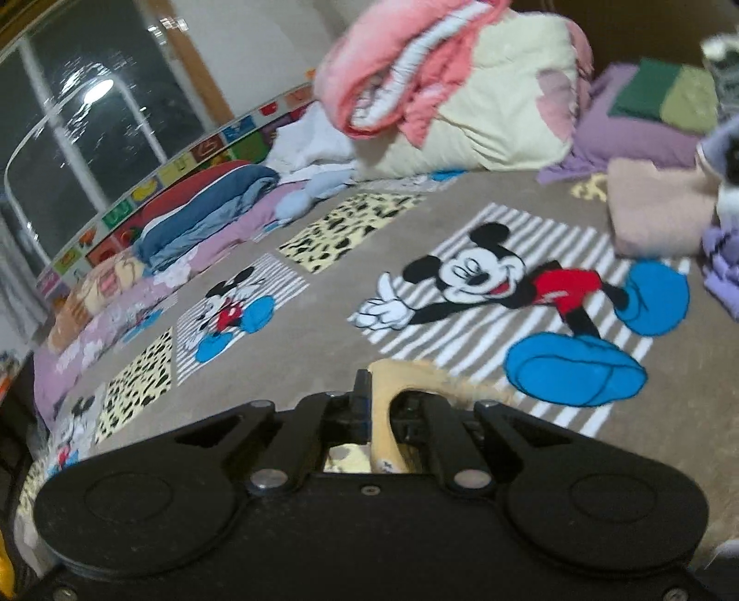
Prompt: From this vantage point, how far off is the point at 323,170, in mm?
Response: Approx. 1114 mm.

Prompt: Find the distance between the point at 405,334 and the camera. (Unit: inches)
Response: Approx. 15.3 in.

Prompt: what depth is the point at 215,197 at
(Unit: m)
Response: Approx. 1.096 m.

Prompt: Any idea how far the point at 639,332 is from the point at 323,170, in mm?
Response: Approx. 1069 mm.

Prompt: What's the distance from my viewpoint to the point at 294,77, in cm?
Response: Approx. 146.0 cm.

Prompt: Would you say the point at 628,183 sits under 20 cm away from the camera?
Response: No.

